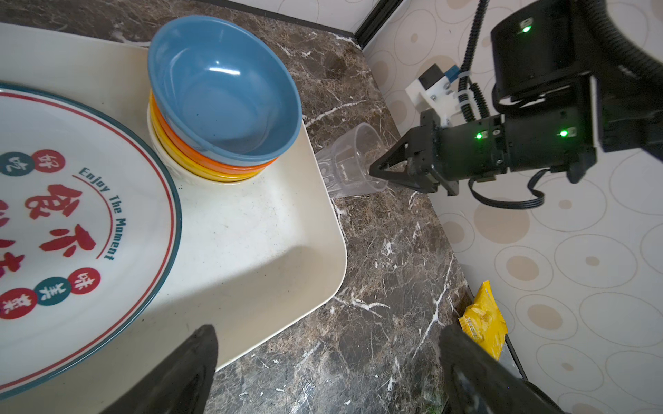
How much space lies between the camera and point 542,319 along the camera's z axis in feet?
1.726

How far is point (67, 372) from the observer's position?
174mm

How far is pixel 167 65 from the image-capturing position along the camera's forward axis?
0.557ft

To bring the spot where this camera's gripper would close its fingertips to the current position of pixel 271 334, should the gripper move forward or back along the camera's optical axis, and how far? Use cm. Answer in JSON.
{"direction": "forward", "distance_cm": 9.8}

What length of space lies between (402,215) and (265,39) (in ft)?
1.293

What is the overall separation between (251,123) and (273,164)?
97 mm

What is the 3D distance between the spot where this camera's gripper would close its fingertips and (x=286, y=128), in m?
0.180

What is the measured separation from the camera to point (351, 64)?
0.532 meters

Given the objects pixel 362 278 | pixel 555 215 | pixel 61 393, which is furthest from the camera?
pixel 555 215

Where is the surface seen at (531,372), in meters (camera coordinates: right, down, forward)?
(0.498, 0.381, 0.572)

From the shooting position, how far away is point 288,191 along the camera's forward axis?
12.58 inches

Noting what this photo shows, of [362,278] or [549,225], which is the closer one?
[362,278]

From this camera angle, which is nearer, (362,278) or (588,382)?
(362,278)

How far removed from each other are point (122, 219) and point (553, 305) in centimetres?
75.6

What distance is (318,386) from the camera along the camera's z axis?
281 mm

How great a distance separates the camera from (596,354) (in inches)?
18.83

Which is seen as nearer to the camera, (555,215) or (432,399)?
(432,399)

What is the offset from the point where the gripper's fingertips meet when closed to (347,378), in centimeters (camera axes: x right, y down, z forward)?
(2.5, 16.0, 21.2)

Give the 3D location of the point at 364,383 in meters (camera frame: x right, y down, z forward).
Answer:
(0.048, 0.226, 0.318)

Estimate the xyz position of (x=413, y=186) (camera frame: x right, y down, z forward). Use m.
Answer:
(0.106, -0.024, 0.293)

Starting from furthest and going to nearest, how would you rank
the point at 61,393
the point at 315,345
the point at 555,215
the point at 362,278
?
the point at 555,215, the point at 362,278, the point at 315,345, the point at 61,393

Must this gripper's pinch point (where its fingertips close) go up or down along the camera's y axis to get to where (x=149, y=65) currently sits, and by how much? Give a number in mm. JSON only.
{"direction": "up", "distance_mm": 138}

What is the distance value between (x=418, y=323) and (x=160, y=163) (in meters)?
0.436

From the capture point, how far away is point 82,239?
18.5cm

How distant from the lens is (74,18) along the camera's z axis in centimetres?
24.4

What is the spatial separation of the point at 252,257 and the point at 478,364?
245 mm

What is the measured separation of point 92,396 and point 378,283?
1.099 ft
